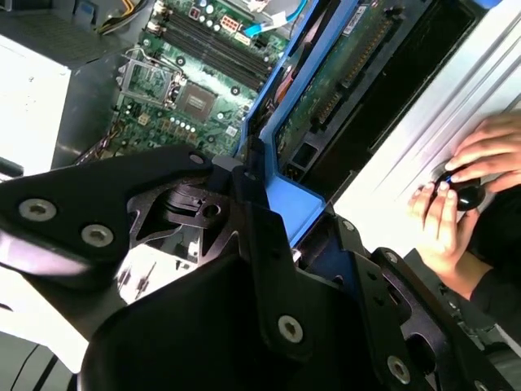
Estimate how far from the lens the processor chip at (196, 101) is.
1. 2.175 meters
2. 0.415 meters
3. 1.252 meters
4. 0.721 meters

2

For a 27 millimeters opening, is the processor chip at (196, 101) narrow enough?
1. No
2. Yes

1

